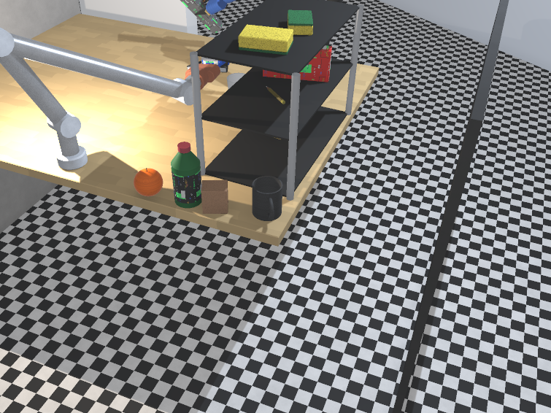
How far is it from the bottle located at (186, 177) over to the sponge located at (266, 39), in m? The 3D distance between the bottle located at (186, 177) and the sponge located at (266, 39) comes to 0.36 m.
Is the bottle located at (186, 177) nearer to the point the photo was taken from than the point at (314, 1)? Yes
Give the depth of the sponge located at (266, 39) relative to the camera. Use m. Along the camera's viewing axis, the sponge located at (266, 39) is 1.30 m out.
Could you estimate how far the mug located at (267, 202) is from the camera, in m? The camera sees the mug located at (267, 202) at a depth of 1.33 m.
How far apart are the point at (48, 91) and the point at (21, 85) in real space, point to point, in m? The estimated distance from the point at (21, 85) to the point at (48, 91) is 0.07 m.
how far away is the point at (285, 190) from the camera in this shot
Use m. From the viewpoint of this photo, the point at (285, 190) is 1.46 m away.
Find the distance between the point at (219, 201) and the camera. Use m. The image puts the point at (219, 201) at a depth of 1.36 m.
